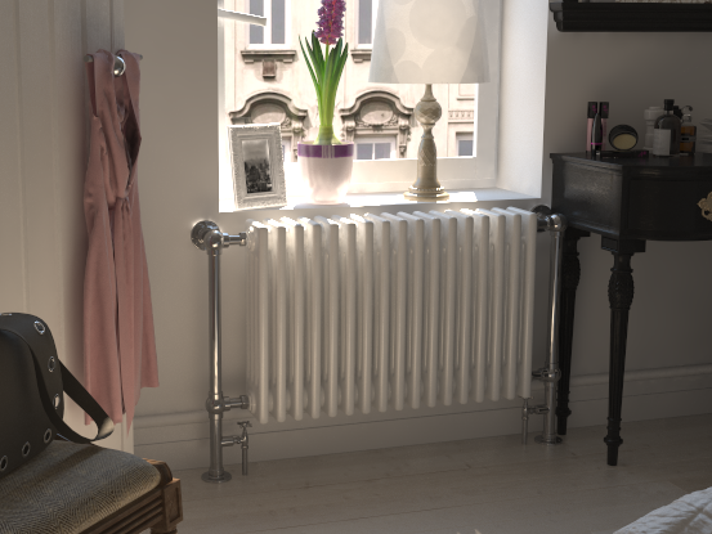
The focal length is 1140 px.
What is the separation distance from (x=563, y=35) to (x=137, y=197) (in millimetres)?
1354

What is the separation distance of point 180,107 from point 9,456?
139cm

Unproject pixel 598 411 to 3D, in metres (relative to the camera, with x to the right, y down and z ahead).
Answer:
(0.72, 0.43, 3.49)

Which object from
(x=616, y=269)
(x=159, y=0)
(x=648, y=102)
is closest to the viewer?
(x=159, y=0)

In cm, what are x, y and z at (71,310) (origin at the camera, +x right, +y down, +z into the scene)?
(-62, 10, 243)

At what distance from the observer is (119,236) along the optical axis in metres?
2.46

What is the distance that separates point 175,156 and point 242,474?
2.83ft

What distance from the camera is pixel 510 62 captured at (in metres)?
3.42

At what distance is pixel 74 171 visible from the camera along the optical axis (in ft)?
7.85

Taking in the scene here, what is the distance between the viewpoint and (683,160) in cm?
311

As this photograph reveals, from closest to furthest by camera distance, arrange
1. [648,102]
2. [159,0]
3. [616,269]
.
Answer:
[159,0]
[616,269]
[648,102]

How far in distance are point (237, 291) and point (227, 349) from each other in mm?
160

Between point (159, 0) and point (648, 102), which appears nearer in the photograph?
point (159, 0)

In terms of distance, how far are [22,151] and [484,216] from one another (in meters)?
1.31

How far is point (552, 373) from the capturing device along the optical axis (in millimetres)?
3286

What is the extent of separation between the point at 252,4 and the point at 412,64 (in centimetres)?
49

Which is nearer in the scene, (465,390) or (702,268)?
(465,390)

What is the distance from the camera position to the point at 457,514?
282 centimetres

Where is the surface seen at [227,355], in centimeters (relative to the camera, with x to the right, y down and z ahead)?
(-35, 24, 305)

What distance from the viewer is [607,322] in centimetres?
346

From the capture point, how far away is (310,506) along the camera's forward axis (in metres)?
2.83

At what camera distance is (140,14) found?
2.80 metres
